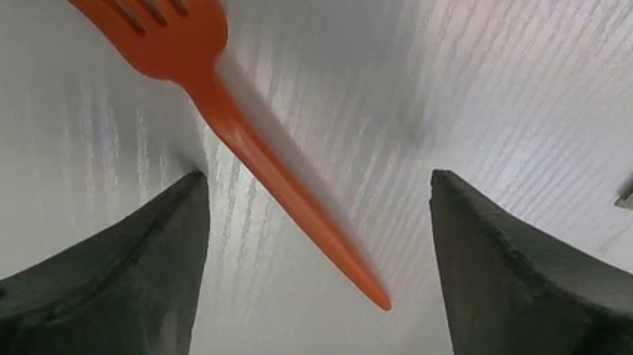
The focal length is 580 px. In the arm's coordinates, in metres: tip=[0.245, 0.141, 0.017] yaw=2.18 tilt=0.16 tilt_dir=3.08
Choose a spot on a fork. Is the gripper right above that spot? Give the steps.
Fork: pixel (167, 28)
Going straight down, the gripper lands at: (316, 168)
Gap right in the picture ≈ -0.028 m
Gap up in the picture ≈ 0.050 m
Picture right, in the arm's axes = (cos(yaw), sin(yaw)) = (cos(2.18), sin(2.18)) = (-0.572, 0.820)
Picture up, in the arm's axes = (-sin(yaw), cos(yaw)) = (-0.820, -0.572)
Move = gap right × picture right + gap up × picture up = -0.028 × (-0.572, 0.820) + 0.050 × (-0.820, -0.572) = (-0.025, -0.052) m
Goal = tip + move = (0.245, 0.141) + (-0.025, -0.052) = (0.220, 0.089) m
Length of the move = √((-0.025)² + (-0.052)²) = 0.058 m
Lined up (within 0.02 m)? 0.058 ≥ 0.02, so no
